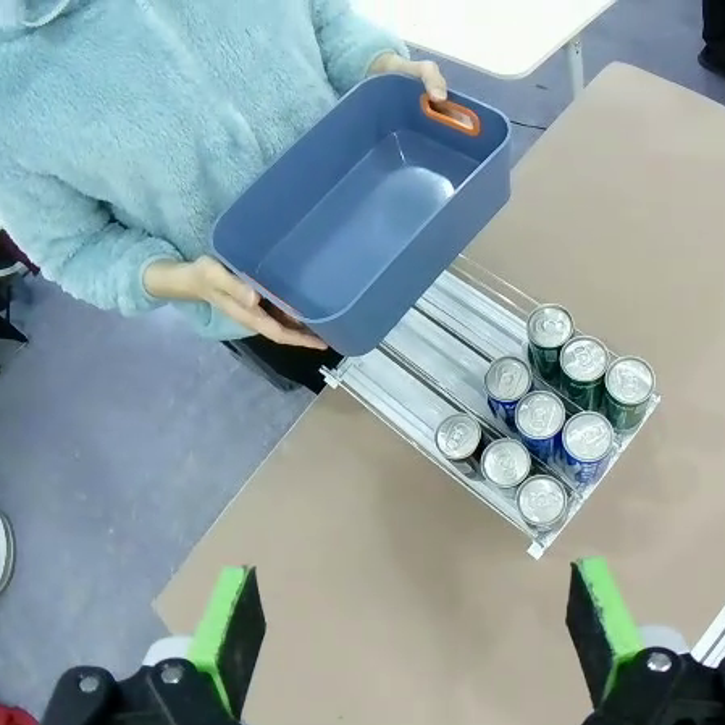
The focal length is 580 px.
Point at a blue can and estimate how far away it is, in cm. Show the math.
Location: (540, 410)
Endpoints: (517, 427), (562, 427)
Size in the image = 562 − 517 = 45 px
True size ≈ 4.6 cm
Distance = focal length × true size ÷ size in the image = 580 × 4.6 ÷ 45 = 59.3 cm
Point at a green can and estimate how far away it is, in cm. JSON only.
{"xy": [551, 326], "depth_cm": 60.6}
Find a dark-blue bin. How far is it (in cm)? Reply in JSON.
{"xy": [365, 210], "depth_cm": 61.4}
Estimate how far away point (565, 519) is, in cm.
66.3
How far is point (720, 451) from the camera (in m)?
0.646
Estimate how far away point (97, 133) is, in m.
0.471
